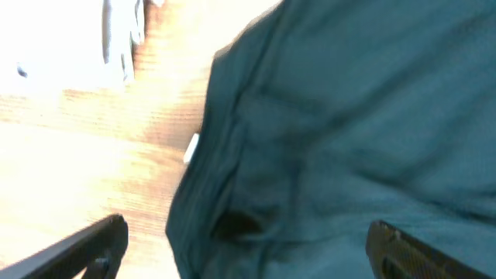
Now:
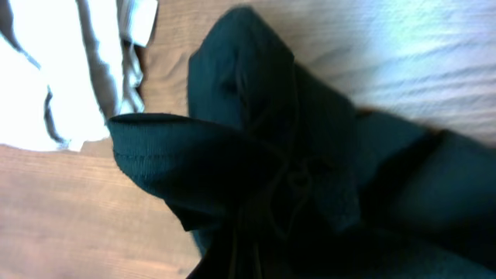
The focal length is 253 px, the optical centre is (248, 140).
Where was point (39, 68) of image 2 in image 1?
out of view
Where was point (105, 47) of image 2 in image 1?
out of view
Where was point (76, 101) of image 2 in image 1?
[68, 30]
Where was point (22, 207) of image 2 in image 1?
out of view
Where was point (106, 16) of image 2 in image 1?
out of view
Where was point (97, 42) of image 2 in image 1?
out of view
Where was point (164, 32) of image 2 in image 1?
out of view
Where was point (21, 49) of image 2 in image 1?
out of view
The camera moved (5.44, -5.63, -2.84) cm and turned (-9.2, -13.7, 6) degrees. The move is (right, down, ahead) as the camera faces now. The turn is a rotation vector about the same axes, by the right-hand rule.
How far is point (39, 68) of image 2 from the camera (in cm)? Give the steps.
In image 1: out of view, so can't triangulate
Estimated depth ≈ 19.9 cm
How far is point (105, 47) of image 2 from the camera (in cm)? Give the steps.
In image 1: out of view, so can't triangulate
Estimated depth ≈ 20.1 cm
